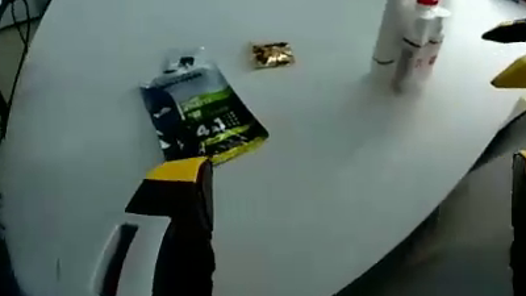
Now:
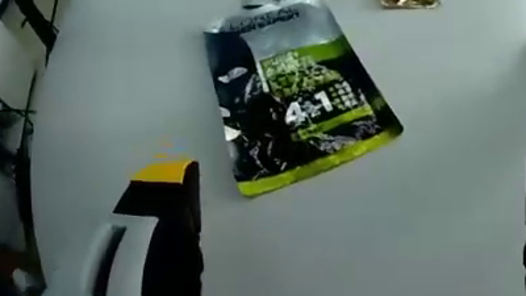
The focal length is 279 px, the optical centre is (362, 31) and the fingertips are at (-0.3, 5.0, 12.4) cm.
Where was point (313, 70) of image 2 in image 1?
[212, 106]
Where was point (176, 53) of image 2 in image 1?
[122, 101]
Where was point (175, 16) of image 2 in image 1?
[113, 77]
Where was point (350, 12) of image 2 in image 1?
[233, 72]
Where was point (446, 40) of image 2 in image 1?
[298, 83]
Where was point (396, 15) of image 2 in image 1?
[264, 71]
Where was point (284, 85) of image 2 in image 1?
[195, 116]
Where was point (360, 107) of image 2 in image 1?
[241, 125]
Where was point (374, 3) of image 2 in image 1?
[249, 65]
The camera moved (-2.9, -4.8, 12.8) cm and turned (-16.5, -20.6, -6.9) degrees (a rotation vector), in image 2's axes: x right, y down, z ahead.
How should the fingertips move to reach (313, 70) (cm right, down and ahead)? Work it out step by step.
Match in image 1: (212, 106)
Lens distortion: too large to triangulate
Estimated depth ≈ 21.0 cm
Right of the camera = (x - centre x) * depth / focal length = (313 - 362) * 21.0 / 279 = -3.7 cm
Down from the camera = (y - centre y) * depth / focal length = (70 - 31) * 21.0 / 279 = 2.9 cm
Offset = (right, down, depth) - fingertips = (-3.7, 2.9, 21.0) - (-0.3, 5.0, 12.4) = (-3.4, -2.1, 8.6) cm
Between the fingers? no
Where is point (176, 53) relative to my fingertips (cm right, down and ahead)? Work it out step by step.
Match in image 1: (122, 101)
Lens distortion: too large to triangulate
Estimated depth ≈ 21.0 cm
Right of the camera ≈ -16.7 cm
Down from the camera ≈ 1.9 cm
Offset = (right, down, depth) - fingertips = (-16.7, 1.9, 21.0) - (-0.3, 5.0, 12.4) = (-16.4, -3.1, 8.6) cm
Between the fingers? no
